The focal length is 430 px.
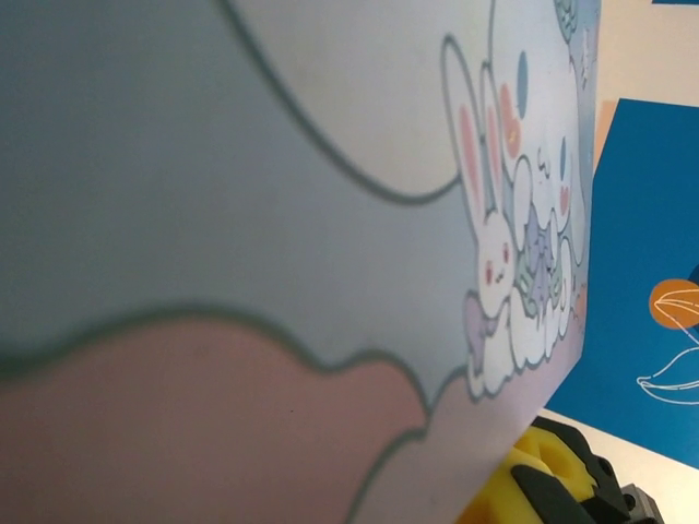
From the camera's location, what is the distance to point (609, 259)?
551 mm

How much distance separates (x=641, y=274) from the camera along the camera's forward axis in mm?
537

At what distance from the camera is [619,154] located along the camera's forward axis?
53.9 cm

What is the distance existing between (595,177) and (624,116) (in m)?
0.080

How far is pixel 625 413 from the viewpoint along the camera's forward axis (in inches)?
21.84

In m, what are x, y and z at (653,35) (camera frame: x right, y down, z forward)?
(0.367, -0.272, 0.516)

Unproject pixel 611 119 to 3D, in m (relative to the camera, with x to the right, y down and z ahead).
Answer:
(0.331, -0.178, 0.540)

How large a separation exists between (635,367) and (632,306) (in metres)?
0.079

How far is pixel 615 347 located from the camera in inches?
21.86

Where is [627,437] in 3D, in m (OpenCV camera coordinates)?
(0.362, 0.232, 0.555)

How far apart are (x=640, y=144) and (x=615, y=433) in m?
0.375

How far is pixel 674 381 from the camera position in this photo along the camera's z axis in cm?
52.8

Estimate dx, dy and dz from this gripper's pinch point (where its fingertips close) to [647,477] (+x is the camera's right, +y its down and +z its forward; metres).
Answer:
(0.382, 0.247, 0.456)

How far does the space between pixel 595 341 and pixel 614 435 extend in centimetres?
12.6

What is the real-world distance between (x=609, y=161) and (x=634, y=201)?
59 millimetres

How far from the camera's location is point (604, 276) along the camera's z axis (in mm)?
555

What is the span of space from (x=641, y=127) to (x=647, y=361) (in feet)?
0.969

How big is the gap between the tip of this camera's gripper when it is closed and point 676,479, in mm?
648

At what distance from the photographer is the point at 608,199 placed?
0.547 m

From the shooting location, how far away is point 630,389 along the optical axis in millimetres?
550
